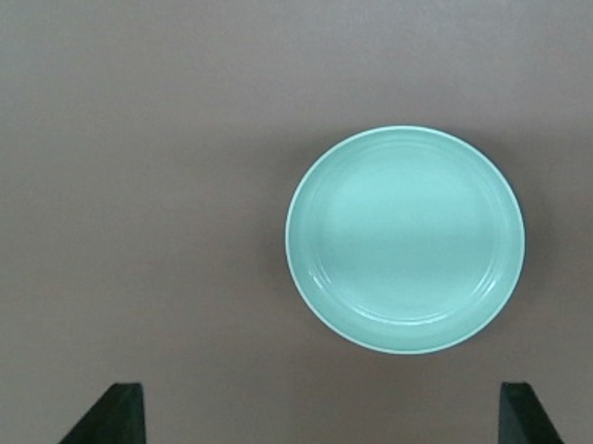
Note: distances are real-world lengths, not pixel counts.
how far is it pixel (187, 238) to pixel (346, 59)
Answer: 217 millimetres
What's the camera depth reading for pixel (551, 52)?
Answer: 455 millimetres
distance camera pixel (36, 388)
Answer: 639 millimetres
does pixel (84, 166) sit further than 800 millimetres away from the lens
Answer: no
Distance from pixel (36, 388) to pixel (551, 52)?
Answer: 579 millimetres
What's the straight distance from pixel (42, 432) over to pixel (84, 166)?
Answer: 281 millimetres
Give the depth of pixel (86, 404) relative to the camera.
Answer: 632 millimetres
